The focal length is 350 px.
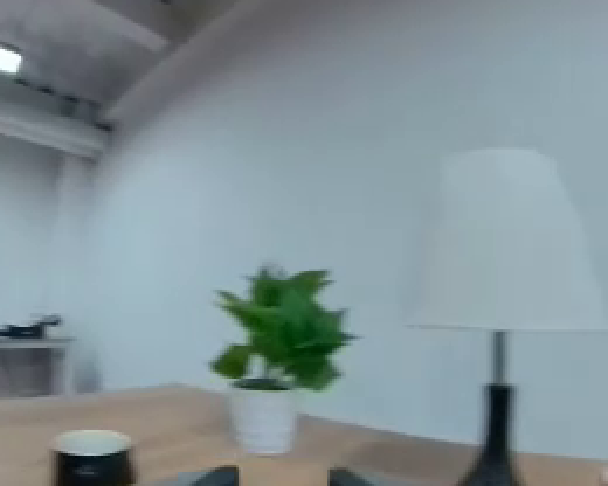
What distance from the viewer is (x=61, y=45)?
2.227 metres

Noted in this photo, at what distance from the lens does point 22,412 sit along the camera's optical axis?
478 millimetres

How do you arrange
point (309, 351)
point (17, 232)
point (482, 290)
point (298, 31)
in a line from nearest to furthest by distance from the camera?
point (482, 290)
point (309, 351)
point (298, 31)
point (17, 232)

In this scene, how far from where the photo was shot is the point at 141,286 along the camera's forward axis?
196.1 centimetres

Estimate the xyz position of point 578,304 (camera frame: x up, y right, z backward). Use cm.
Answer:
(-4.2, 21.7, -24.1)

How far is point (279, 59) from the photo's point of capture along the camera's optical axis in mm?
1602

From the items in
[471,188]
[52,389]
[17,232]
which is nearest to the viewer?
[471,188]

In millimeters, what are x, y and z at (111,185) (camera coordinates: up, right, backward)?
(474, -1462, -2498)

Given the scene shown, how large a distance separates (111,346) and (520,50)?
8.608 feet

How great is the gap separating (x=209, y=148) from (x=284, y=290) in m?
1.463

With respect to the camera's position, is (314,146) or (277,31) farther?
(277,31)

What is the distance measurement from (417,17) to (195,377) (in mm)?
1794

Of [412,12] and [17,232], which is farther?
[17,232]

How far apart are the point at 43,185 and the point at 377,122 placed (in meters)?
2.979

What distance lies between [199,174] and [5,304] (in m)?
2.213

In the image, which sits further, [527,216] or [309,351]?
[309,351]

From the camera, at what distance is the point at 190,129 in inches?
76.15

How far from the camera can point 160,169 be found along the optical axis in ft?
6.741

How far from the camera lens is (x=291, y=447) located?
46.8 cm

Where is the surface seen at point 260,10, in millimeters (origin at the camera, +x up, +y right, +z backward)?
(1264, -211, -1776)

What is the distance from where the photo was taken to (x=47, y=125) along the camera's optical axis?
93.44 inches

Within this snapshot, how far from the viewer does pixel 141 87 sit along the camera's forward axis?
91.85 inches

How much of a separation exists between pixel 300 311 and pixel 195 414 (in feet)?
1.108
